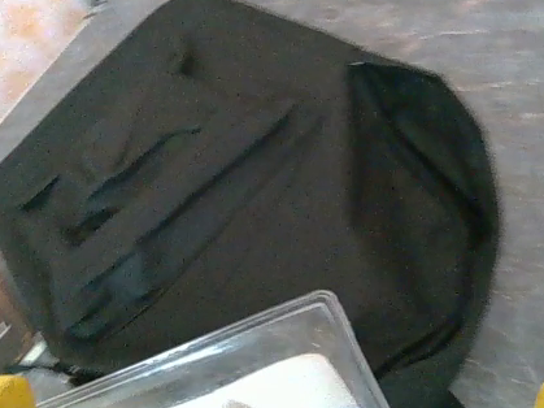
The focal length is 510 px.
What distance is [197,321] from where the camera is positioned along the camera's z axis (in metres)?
0.330

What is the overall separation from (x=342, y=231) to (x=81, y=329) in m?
0.185

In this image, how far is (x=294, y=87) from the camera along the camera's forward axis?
15.23 inches

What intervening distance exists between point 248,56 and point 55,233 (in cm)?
20.7

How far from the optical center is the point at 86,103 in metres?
0.468

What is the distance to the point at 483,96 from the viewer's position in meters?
0.425

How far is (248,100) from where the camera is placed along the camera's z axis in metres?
0.368

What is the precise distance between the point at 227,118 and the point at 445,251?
0.174 metres

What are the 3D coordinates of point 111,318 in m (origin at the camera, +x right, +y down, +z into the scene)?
(-0.109, 0.078, 0.343)

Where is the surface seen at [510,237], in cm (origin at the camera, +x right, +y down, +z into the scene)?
(16.7, 2.3, 35.0)

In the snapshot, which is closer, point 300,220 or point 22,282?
point 300,220

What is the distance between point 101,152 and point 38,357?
0.190 metres

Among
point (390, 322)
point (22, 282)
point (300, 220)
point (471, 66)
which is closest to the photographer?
point (390, 322)

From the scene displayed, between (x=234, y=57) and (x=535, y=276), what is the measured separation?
28.1 cm

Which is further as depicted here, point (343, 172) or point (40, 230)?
point (40, 230)

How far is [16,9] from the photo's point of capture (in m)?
0.769

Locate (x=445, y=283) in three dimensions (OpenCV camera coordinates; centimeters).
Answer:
(10.5, 4.8, 30.2)

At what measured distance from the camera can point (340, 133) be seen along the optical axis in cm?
35.7

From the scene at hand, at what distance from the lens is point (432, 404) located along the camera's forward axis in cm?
29.3

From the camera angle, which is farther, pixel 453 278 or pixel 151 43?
pixel 151 43

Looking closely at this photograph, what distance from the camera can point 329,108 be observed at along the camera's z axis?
1.217 feet

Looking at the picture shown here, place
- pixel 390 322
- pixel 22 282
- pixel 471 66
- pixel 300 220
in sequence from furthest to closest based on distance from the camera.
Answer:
pixel 471 66
pixel 22 282
pixel 300 220
pixel 390 322

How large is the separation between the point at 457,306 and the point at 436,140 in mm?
122
